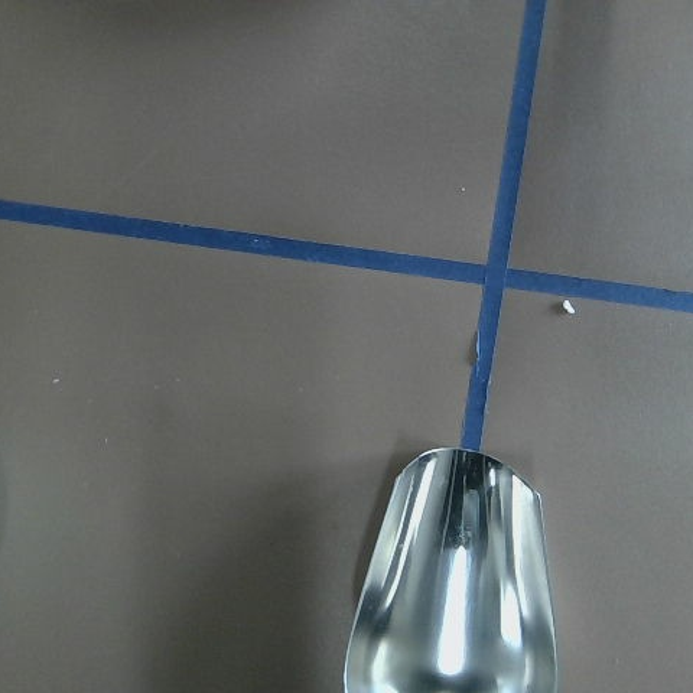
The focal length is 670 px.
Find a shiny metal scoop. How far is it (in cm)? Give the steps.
Position in the image: (454, 617)
Edge pixels: (368, 571), (546, 571)
Size in pixels = 546 − 368 = 178 px
True size ≈ 8.7 cm
Depth = focal length × true size / size in pixels = 670 × 8.7 / 178 = 32.7 cm
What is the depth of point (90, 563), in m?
0.345
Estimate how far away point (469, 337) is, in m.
0.339
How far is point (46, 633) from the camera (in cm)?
34.6
